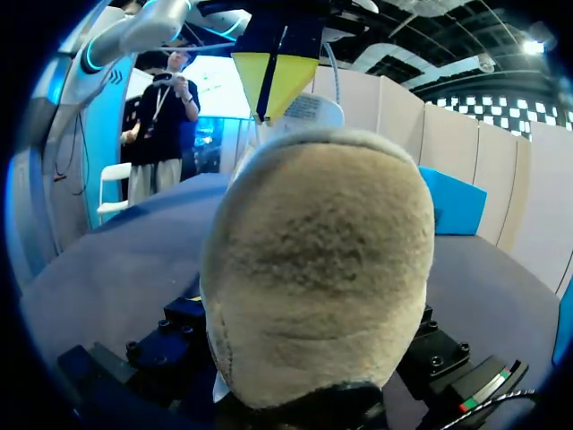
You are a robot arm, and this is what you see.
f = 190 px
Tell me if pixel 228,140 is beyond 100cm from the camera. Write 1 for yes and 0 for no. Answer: 1
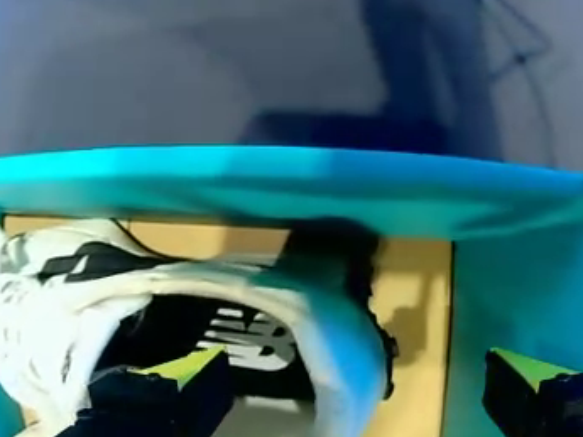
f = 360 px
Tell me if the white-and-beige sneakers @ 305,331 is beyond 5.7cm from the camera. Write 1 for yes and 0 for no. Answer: 1
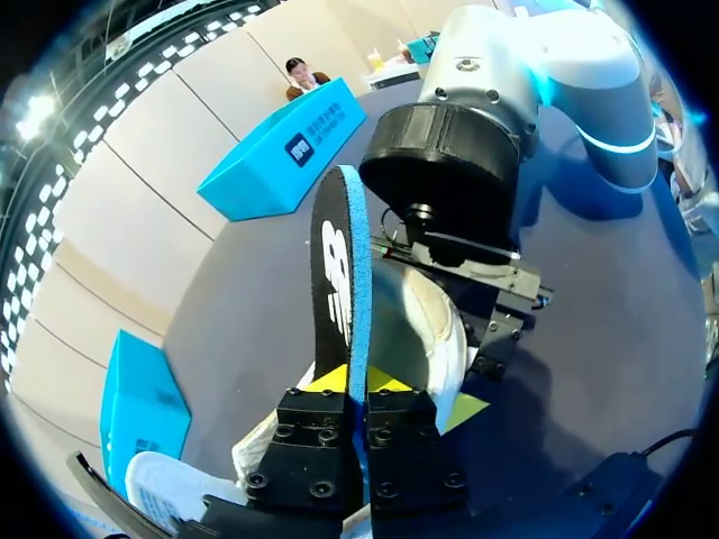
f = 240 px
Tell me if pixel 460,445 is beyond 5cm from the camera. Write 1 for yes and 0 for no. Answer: 1
